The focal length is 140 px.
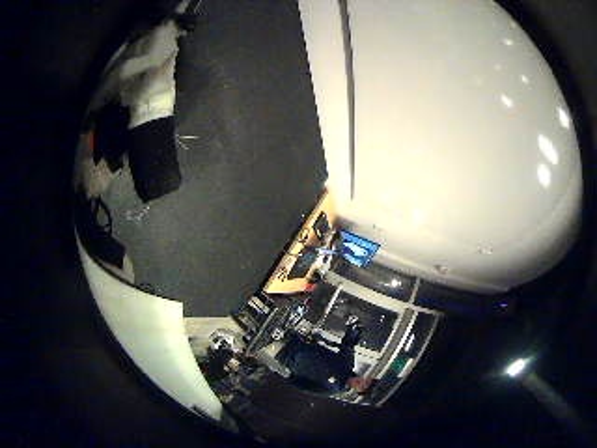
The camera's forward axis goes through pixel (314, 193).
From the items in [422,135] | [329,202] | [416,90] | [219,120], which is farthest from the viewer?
[329,202]

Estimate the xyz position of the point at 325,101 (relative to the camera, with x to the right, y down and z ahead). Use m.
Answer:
(0.004, -0.356, 0.553)

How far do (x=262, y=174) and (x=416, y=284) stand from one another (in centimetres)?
308.4

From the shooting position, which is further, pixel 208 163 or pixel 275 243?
pixel 275 243

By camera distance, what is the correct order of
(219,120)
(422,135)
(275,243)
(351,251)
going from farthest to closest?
1. (351,251)
2. (275,243)
3. (422,135)
4. (219,120)

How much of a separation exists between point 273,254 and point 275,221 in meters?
0.171

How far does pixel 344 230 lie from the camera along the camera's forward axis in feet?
3.833

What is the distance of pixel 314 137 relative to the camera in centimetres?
62.9

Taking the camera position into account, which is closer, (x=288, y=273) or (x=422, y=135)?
(x=422, y=135)

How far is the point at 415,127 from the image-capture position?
0.457 metres

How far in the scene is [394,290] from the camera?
2377 millimetres

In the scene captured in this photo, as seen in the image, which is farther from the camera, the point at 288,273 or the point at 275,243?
the point at 288,273

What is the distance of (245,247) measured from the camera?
41.2cm

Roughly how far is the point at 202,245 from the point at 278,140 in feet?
1.252

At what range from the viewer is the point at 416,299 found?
2095 mm

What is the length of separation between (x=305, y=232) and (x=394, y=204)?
573mm

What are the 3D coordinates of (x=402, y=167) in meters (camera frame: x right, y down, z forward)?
(0.362, -0.087, 0.615)

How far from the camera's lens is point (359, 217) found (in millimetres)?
1160

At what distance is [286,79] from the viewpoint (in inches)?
15.13

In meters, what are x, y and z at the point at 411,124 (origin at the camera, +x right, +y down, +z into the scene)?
(0.323, -0.229, 0.454)

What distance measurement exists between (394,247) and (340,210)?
69.3 cm

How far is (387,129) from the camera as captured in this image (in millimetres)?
526

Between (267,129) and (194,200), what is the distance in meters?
0.274
